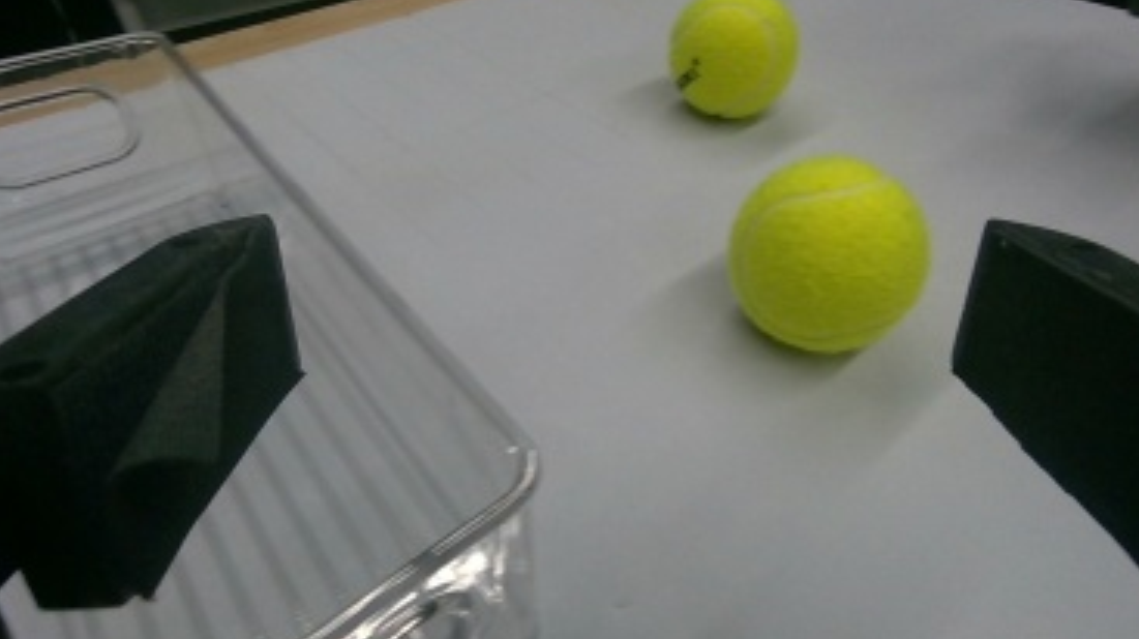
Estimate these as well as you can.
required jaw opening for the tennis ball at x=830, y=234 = 6.3 cm.
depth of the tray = 18.4 cm.
